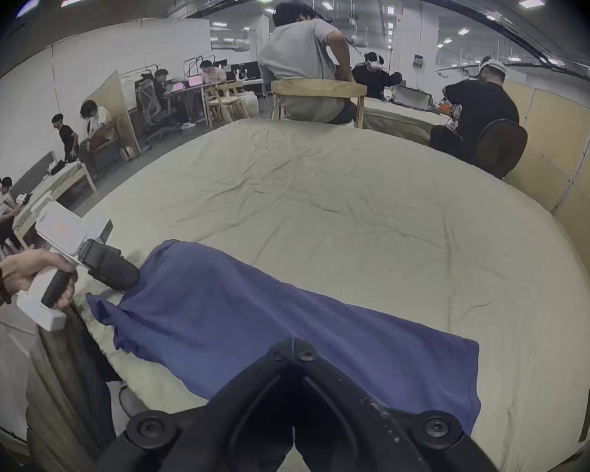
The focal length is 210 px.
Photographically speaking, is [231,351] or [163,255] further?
[163,255]

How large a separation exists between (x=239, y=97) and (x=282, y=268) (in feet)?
11.489

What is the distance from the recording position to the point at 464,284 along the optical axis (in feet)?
0.895

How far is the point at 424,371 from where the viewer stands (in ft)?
0.592

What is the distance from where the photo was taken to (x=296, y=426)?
0.070m

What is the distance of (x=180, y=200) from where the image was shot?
45.7 cm

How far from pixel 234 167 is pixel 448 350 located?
636 millimetres

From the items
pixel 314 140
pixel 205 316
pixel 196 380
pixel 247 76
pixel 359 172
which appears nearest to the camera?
pixel 196 380

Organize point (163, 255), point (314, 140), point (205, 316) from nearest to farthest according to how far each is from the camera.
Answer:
point (205, 316), point (163, 255), point (314, 140)

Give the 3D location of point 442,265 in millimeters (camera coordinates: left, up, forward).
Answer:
(-261, -48, 303)

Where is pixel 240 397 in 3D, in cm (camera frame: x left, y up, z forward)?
(2.0, -5.9, 5.9)

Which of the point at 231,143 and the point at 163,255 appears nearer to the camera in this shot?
the point at 163,255

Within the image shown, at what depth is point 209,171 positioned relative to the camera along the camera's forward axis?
0.558 meters

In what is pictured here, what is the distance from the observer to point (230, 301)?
0.798ft

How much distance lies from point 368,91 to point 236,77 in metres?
4.308

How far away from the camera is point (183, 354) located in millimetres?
201

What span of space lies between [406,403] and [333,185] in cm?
44.7

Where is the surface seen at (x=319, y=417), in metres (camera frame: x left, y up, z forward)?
(-0.010, -0.072, 0.060)

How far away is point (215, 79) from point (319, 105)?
3.291 meters

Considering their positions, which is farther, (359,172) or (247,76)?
(247,76)

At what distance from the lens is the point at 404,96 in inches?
165.58

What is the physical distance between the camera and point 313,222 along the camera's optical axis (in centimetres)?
38.6
